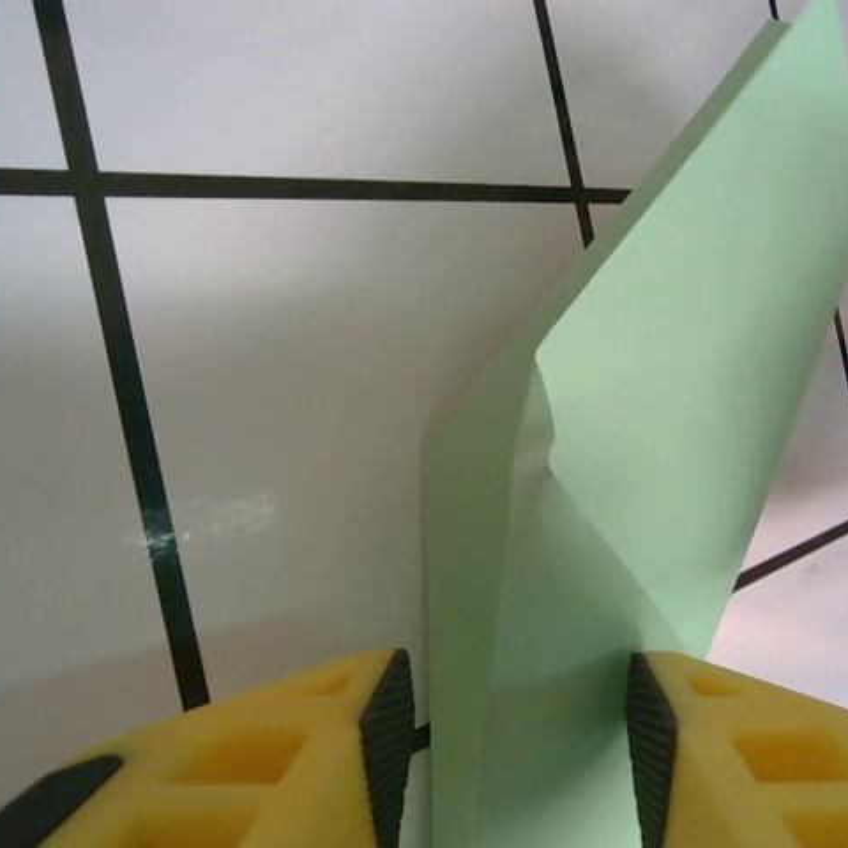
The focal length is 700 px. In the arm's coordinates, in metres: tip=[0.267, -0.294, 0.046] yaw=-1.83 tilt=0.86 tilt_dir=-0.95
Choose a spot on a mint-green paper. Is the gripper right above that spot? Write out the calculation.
Mint-green paper: at (603, 463)
Going straight down, the gripper lands at: (521, 682)
Error right in the picture ≈ 0.006 m
Error up in the picture ≈ 0.028 m
Picture right, in the arm's axes = (cos(yaw), sin(yaw)) = (cos(-1.83), sin(-1.83)) = (-0.256, -0.967)
Picture up, in the arm's axes = (-sin(yaw), cos(yaw)) = (0.967, -0.256)
Move = error right * picture right + error up * picture up = 0.006 * (-0.256, -0.967) + 0.028 * (0.967, -0.256) = (0.026, -0.013) m
Target = tip + move = (0.267, -0.294) + (0.026, -0.013) = (0.293, -0.307) m
Length of the move = sqrt(0.026^2 + (-0.013)^2) = 0.029 m
Lined up (within 0.02 m)? 0.029 >= 0.02, so no
